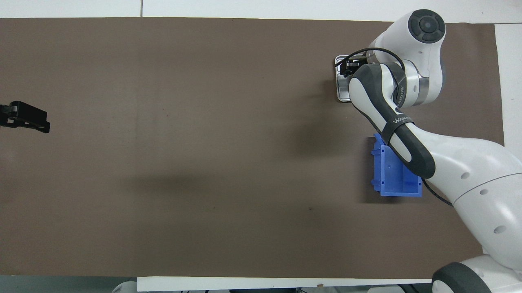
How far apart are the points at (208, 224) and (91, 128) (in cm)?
46.1
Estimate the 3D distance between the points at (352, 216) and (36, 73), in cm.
107.5
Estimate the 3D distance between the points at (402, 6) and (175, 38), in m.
0.727
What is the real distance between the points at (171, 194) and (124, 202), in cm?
14.1
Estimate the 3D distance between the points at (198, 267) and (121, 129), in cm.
47.3
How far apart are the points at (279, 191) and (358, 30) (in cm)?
56.5
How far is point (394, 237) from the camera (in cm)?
83.1
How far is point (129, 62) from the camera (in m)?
0.874
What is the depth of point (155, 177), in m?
0.843
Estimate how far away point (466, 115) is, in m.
0.863
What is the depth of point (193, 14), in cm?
88.6
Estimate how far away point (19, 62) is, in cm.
88.0
